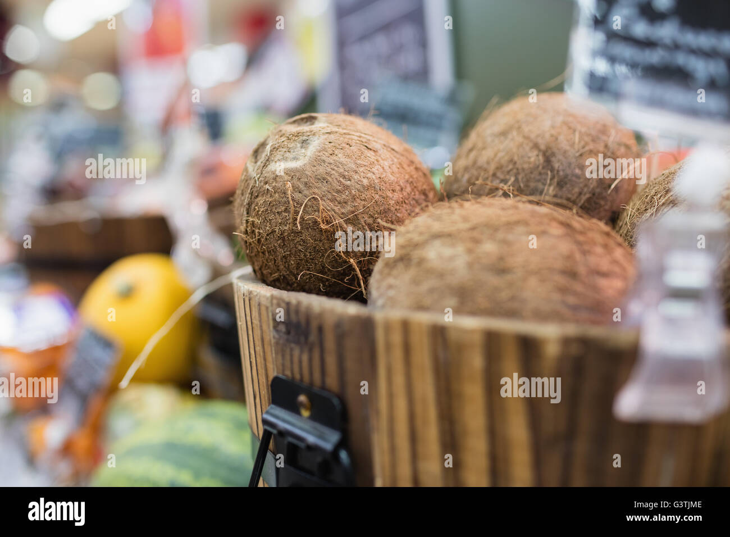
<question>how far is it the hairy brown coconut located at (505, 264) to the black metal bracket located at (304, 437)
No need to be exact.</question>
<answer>5 in</answer>
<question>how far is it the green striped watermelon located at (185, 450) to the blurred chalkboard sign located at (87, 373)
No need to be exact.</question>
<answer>8 in</answer>
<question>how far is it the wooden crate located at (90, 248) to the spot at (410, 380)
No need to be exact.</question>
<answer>35 in</answer>
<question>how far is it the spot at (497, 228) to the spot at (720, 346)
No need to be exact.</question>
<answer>4 in</answer>
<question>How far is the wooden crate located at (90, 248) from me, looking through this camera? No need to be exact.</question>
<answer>41 in</answer>
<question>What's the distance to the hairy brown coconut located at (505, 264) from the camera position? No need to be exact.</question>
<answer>12 in</answer>
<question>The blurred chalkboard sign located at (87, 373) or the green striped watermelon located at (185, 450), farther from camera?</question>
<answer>The blurred chalkboard sign</answer>
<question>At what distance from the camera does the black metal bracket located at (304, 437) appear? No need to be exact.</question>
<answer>13 in</answer>
